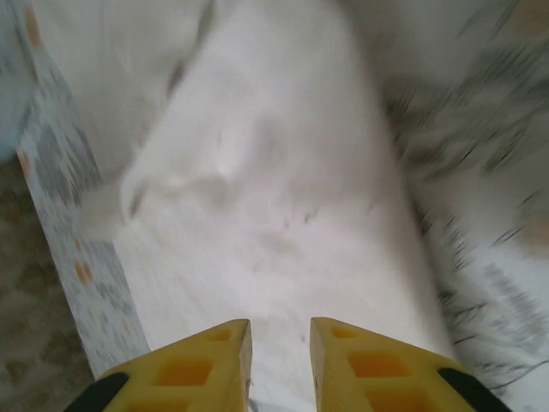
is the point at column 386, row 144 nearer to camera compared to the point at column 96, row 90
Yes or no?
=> Yes
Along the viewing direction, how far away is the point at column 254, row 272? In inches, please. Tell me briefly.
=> It's about 7 inches away.
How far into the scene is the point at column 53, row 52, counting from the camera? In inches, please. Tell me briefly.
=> That's 13 inches.
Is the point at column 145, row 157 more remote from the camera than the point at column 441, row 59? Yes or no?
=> Yes
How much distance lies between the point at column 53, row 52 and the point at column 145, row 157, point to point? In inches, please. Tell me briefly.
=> Approximately 7 inches.
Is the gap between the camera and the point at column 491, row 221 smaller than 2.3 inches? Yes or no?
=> No
